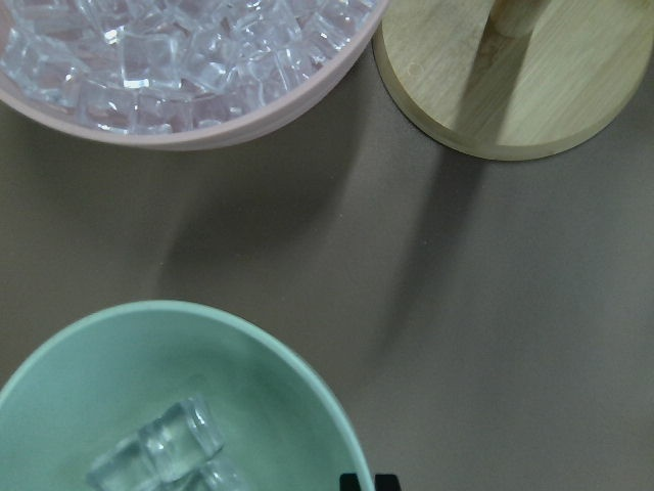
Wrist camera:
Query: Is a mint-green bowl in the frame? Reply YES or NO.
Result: YES
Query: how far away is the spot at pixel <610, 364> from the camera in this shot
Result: 0.251 metres
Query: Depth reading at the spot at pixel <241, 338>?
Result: 0.185 metres
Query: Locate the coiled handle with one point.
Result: I can't spot any coiled handle.
